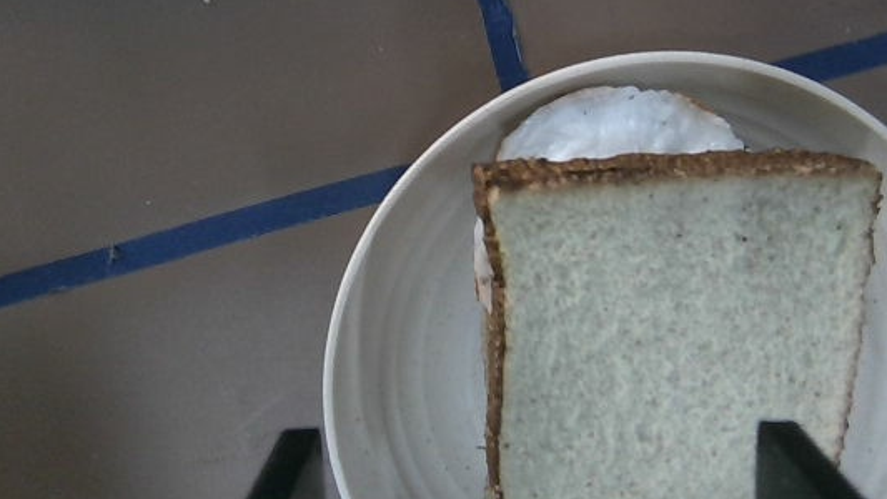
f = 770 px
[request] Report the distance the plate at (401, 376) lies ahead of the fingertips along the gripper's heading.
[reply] 7.9 centimetres
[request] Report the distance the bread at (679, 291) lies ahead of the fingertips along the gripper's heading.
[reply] 4.5 centimetres
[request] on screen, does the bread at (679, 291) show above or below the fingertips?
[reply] above
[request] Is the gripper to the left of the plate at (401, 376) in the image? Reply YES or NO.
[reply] NO
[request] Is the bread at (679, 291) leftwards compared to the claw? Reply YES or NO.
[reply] NO
